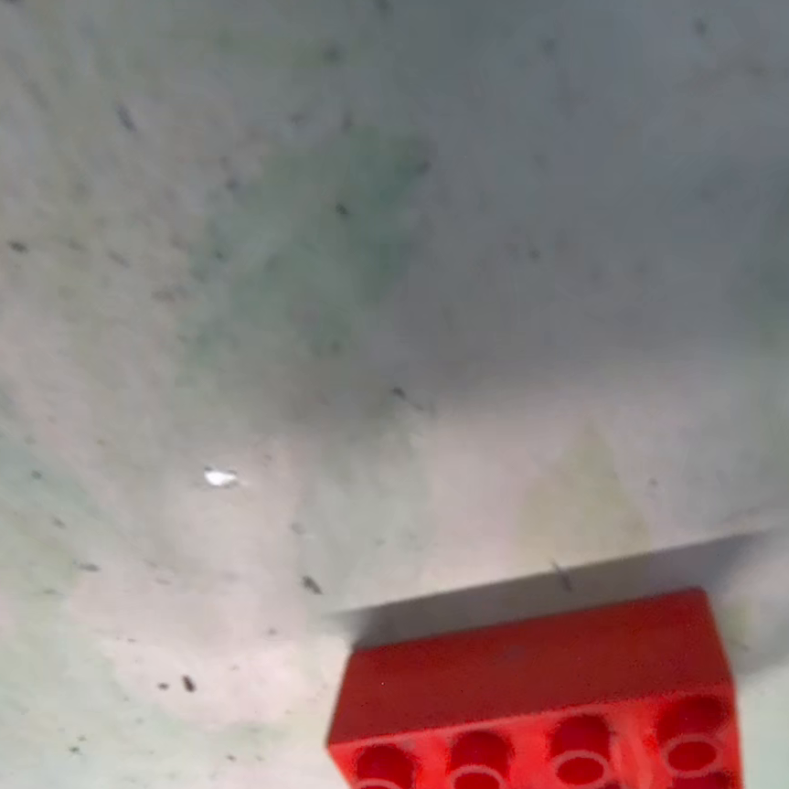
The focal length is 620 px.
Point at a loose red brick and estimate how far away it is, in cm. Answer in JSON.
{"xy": [539, 730], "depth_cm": 9.4}
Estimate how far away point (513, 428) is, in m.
0.09
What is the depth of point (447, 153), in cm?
6.9
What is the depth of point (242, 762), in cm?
13.4
